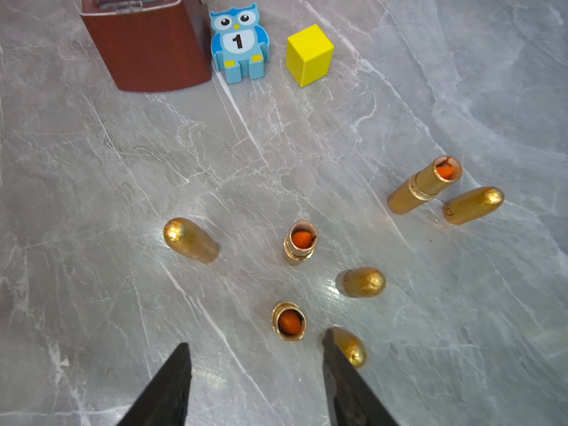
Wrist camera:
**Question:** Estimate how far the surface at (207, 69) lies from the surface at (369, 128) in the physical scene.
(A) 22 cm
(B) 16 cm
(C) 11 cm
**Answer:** (B)

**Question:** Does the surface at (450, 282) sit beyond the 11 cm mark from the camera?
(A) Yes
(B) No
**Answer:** (A)

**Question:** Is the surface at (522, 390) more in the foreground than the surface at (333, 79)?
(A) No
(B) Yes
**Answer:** (B)

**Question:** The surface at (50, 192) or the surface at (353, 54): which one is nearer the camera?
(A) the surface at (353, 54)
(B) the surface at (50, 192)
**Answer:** (B)

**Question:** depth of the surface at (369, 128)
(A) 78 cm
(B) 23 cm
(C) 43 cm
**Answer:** (B)

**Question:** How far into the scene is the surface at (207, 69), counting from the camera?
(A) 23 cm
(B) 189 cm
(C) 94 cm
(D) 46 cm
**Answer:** (A)

